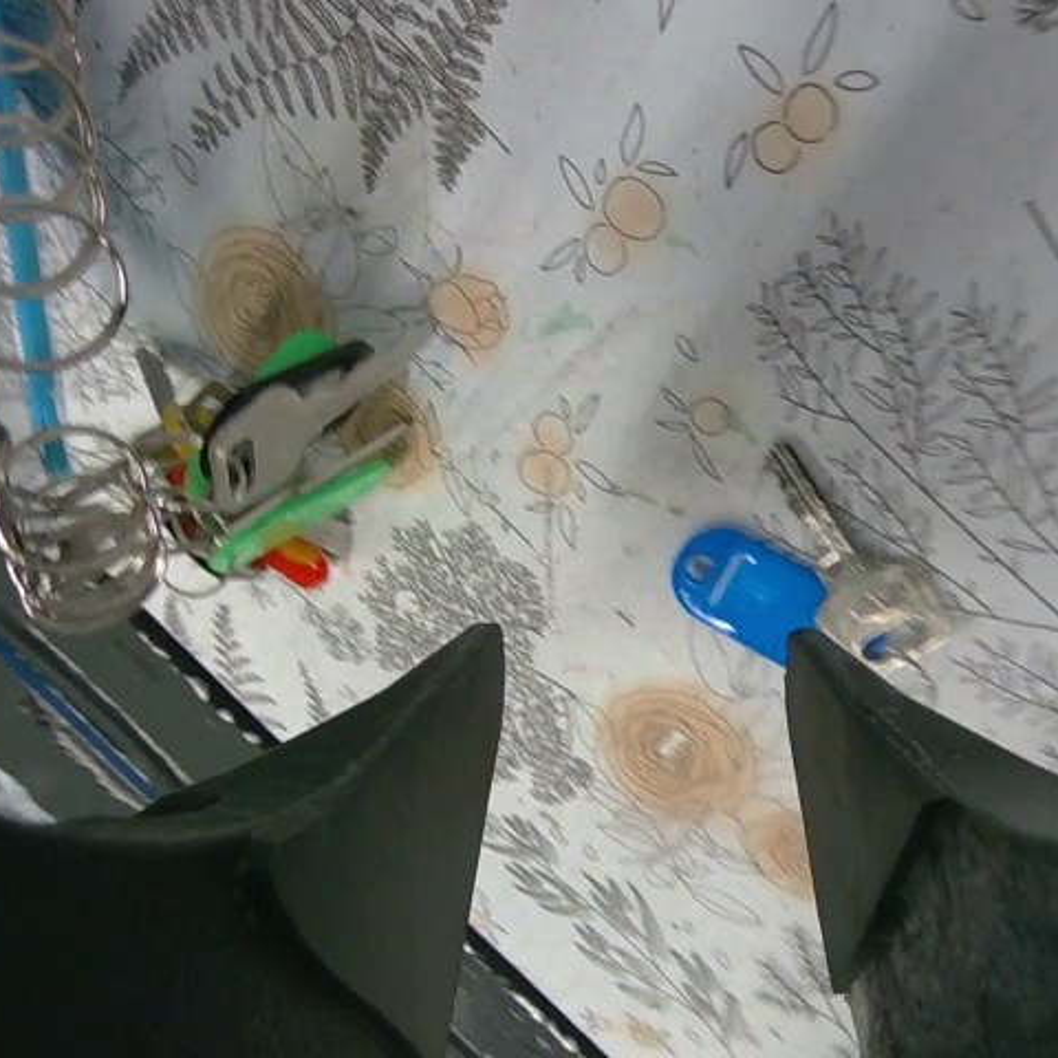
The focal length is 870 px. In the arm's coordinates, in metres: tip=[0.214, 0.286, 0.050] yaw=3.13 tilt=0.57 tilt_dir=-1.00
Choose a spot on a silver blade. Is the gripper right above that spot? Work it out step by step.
Silver blade: at (807, 505)
Where the gripper would land: (711, 552)
Offset right in the image ≈ 0.020 m
Offset up in the image ≈ 0.012 m
Image right, in the arm's axes = (cos(yaw), sin(yaw)) = (cos(3.13), sin(3.13)) = (-1.000, 0.012)
Image up, in the arm's axes = (-sin(yaw), cos(yaw)) = (-0.012, -1.000)
Move = offset right * image right + offset up * image up = 0.020 * (-1.000, 0.012) + 0.012 * (-0.012, -1.000) = (-0.020, -0.012) m
New position = tip + move = (0.214, 0.286) + (-0.020, -0.012) = (0.194, 0.274) m
Distance to move = sqrt((-0.020)^2 + (-0.012)^2) = 0.023 m
Lined up (within 0.02 m)? 0.023 >= 0.02, so no
